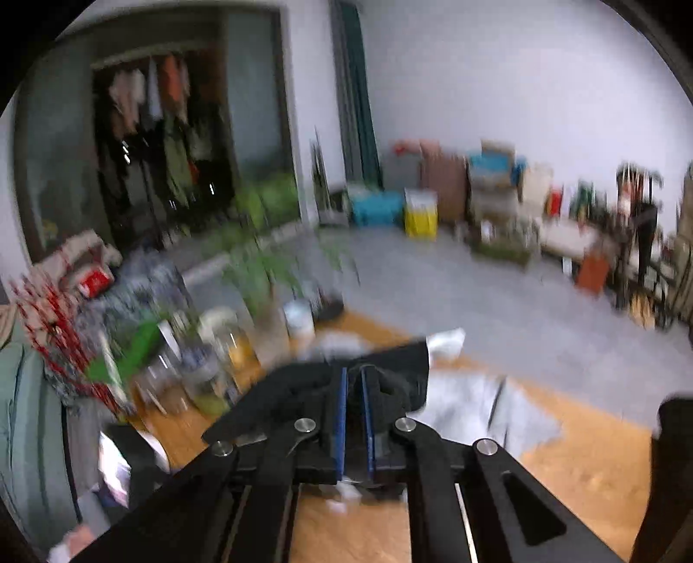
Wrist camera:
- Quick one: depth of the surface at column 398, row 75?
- 177.9 cm
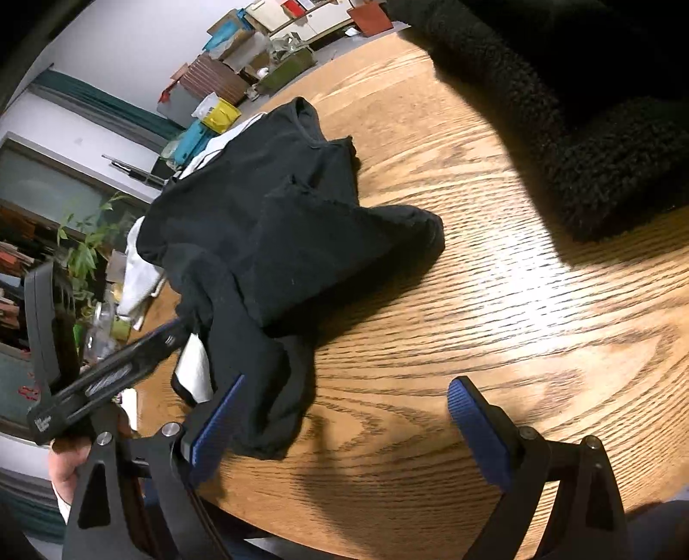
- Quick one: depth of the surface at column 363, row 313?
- 18.6 cm
